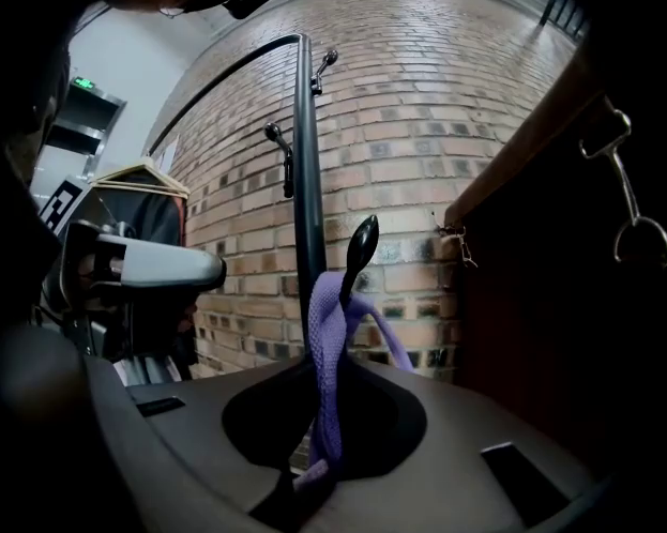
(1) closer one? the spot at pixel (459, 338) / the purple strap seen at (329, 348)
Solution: purple strap seen at (329, 348)
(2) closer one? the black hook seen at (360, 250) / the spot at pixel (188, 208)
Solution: black hook seen at (360, 250)
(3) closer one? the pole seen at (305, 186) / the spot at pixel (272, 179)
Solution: pole seen at (305, 186)
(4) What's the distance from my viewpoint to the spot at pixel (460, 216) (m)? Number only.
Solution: 0.17
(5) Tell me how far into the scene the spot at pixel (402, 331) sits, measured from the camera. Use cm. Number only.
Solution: 33
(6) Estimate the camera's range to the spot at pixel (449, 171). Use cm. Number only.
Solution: 30
